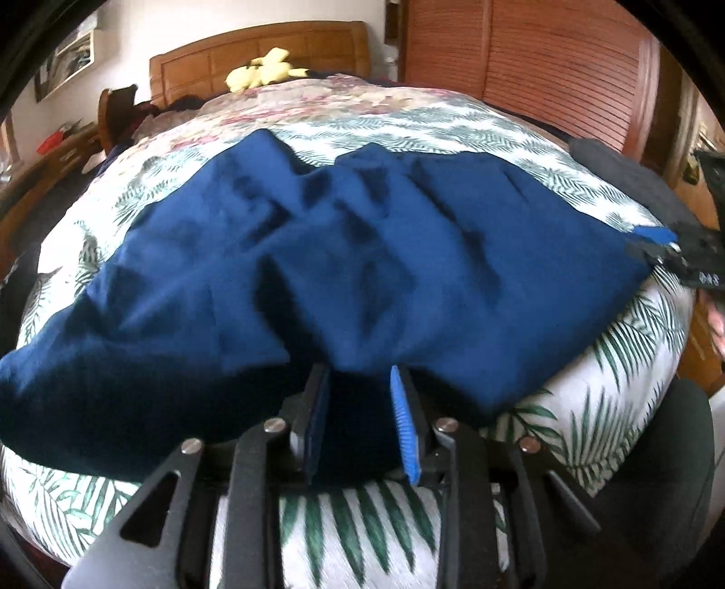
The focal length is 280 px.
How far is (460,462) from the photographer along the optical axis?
0.199 feet

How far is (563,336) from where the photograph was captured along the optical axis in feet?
0.394

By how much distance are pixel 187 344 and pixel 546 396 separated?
194 millimetres

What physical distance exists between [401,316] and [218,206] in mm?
203

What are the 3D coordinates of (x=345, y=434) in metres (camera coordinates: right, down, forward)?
(-0.006, 0.056, 0.108)

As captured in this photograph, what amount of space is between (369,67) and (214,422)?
2.159 metres

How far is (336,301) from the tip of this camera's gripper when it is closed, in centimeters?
3.7

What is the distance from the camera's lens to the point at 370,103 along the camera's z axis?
2.496 feet

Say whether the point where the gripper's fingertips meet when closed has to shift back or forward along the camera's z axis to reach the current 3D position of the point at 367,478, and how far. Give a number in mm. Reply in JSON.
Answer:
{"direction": "back", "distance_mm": 27}

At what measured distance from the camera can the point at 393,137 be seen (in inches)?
18.61

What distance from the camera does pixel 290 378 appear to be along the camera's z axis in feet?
0.380

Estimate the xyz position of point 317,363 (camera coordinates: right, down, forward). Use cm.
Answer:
(-1.7, 2.6, 11.3)

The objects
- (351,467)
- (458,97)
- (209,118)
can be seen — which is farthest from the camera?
(209,118)

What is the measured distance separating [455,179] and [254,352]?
25.6cm

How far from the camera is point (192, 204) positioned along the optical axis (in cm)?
23.7

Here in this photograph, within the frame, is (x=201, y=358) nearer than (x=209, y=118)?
Yes

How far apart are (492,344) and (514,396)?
0.029 m

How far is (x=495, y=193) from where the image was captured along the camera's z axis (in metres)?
0.236

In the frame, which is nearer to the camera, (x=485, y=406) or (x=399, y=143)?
(x=485, y=406)

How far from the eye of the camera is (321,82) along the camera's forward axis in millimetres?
1201

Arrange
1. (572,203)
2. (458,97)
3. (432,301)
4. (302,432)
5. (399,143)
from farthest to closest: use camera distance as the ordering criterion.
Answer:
(458,97) → (399,143) → (572,203) → (432,301) → (302,432)

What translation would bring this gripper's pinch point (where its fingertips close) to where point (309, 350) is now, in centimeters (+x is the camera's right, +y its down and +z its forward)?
(-2.2, -1.3, -0.7)

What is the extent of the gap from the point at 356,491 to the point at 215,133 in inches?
33.97

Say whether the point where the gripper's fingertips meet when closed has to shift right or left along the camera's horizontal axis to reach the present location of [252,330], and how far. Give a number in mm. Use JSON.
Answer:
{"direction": "left", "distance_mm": 50}

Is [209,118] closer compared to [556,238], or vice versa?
[556,238]

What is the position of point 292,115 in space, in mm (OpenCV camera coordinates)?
(-207, -577, 705)

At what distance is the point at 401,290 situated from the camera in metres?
0.145
